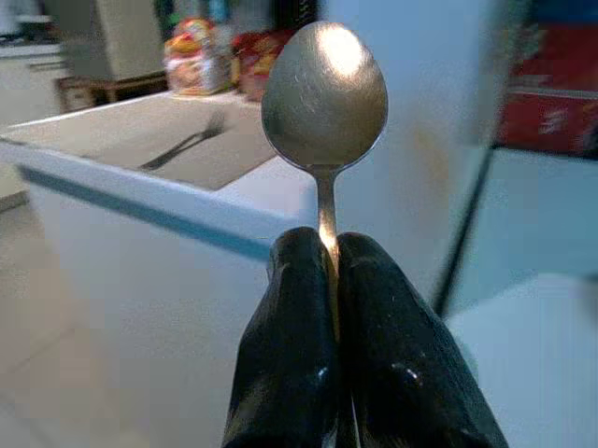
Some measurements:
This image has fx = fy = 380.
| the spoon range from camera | 117 mm |
